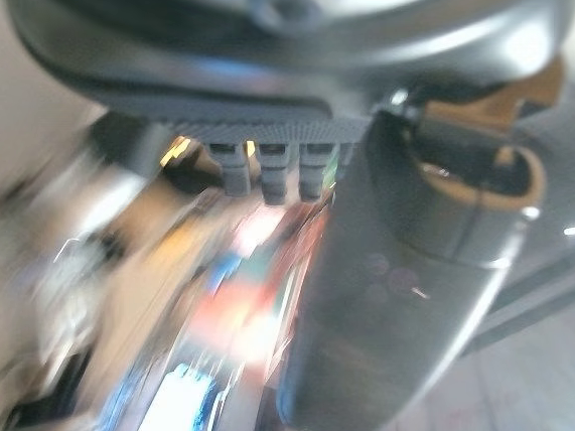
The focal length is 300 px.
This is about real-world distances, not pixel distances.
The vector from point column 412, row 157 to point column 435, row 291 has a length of 0.028 m.
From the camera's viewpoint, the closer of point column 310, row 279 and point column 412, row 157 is point column 412, row 157.
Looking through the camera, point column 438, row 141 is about 0.051 m away.
